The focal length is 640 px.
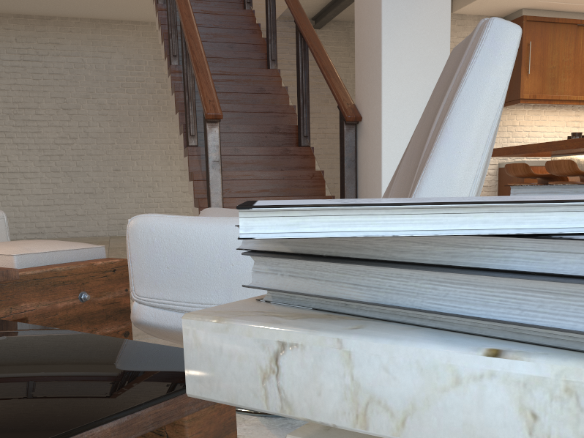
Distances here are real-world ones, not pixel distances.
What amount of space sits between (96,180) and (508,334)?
923 cm

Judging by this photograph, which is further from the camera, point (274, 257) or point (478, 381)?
point (274, 257)

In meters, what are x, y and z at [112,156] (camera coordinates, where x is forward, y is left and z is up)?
(9.15, 2.47, 0.84)

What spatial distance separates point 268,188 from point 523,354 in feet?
15.1

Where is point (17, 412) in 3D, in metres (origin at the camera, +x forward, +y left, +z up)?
(0.69, 0.30, -0.21)

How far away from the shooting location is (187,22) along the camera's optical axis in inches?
191

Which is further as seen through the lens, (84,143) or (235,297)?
(84,143)

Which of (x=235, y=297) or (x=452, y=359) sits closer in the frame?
(x=452, y=359)

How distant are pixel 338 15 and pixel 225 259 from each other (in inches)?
347

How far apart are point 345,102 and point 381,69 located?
1.51ft

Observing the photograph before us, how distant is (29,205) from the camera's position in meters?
8.89

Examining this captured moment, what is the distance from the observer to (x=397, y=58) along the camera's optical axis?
3.92 m

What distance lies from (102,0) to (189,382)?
855 centimetres

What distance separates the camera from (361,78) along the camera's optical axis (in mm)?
4207

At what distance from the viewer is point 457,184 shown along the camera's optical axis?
156 centimetres

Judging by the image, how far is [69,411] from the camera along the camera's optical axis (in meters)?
0.69

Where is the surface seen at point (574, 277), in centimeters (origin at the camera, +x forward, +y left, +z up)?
(29, -13, -3)

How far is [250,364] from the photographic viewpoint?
1.26 ft

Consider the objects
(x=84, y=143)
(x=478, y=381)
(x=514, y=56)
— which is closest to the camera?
(x=478, y=381)

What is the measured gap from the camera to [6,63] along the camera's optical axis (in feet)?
28.8

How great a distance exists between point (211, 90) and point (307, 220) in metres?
3.97

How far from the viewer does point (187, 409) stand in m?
0.77

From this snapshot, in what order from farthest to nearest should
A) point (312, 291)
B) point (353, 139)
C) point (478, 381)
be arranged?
1. point (353, 139)
2. point (312, 291)
3. point (478, 381)
